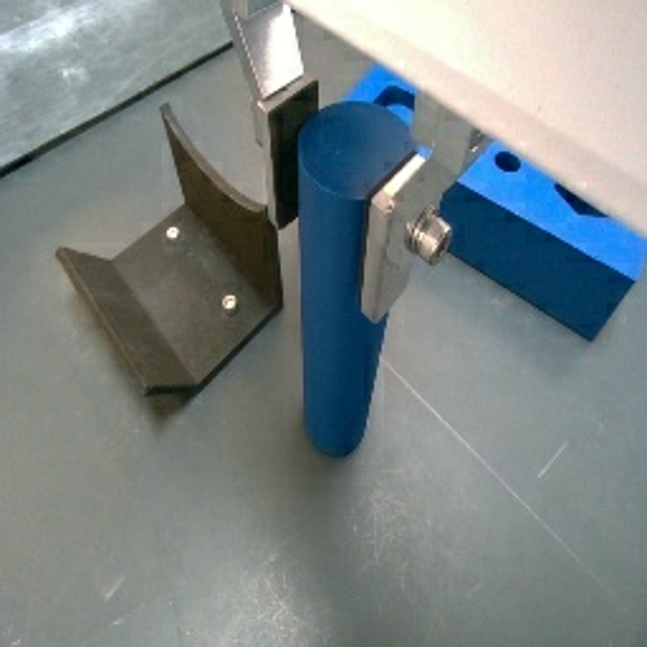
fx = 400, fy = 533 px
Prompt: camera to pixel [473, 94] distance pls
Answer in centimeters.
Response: 6.8

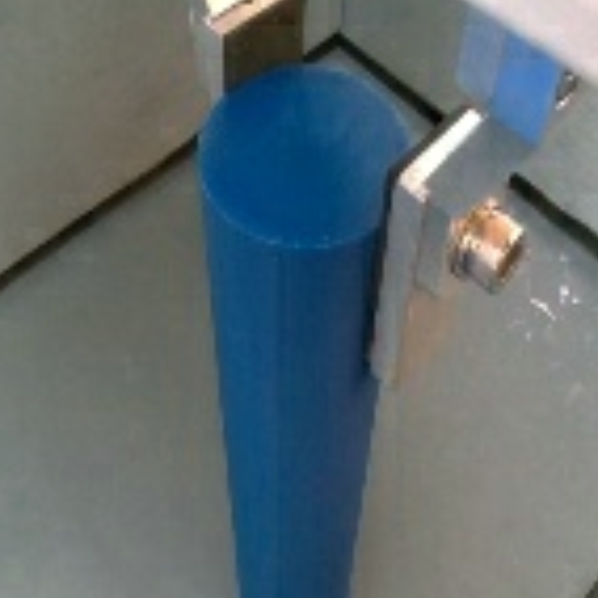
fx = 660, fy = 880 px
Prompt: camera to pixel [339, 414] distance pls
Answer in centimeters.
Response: 15.4

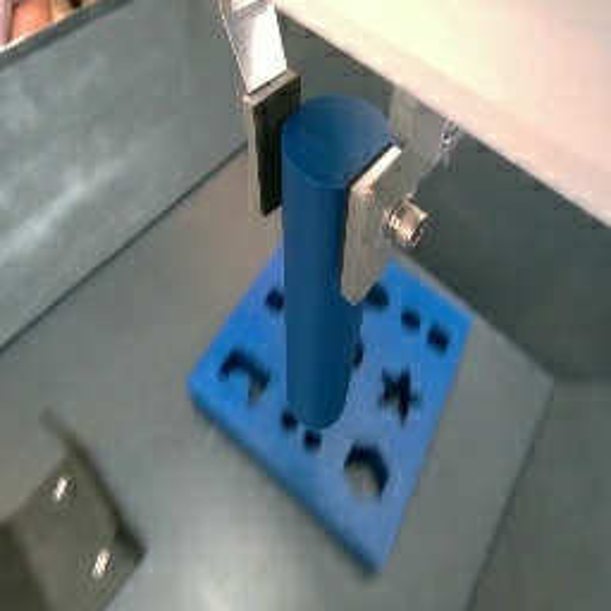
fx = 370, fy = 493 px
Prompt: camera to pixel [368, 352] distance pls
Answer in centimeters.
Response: 39.8

